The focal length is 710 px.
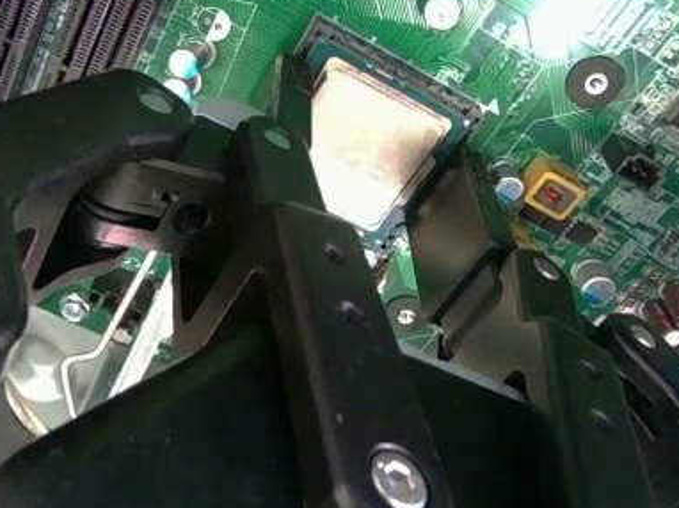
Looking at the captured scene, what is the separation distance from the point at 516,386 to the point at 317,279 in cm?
3.6

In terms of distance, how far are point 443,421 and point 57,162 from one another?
2.22 inches

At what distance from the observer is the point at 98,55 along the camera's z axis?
14.4cm

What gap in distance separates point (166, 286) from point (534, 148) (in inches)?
3.70

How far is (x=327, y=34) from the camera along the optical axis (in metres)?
0.143

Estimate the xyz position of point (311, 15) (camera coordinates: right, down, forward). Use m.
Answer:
(-0.006, -0.050, 0.143)

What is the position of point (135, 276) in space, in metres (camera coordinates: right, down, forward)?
(-0.051, 0.005, 0.176)

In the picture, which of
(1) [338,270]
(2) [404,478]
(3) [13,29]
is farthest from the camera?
(3) [13,29]

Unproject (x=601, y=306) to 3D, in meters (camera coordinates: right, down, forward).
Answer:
(0.067, 0.013, 0.185)

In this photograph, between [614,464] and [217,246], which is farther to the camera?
[217,246]

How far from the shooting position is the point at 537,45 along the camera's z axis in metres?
0.145

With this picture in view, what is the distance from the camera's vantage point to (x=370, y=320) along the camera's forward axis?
0.275ft

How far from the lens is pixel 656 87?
0.491ft

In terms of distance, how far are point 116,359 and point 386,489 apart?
134 mm

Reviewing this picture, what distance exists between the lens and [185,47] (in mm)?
148

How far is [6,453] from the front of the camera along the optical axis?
0.065 metres

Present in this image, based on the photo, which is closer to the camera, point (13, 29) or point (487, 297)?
point (487, 297)

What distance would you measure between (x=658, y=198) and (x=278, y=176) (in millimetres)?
105

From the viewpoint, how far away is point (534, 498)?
83 mm

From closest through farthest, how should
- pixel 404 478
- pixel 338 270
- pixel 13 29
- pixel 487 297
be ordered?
pixel 404 478 → pixel 338 270 → pixel 487 297 → pixel 13 29

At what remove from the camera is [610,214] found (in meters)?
0.169
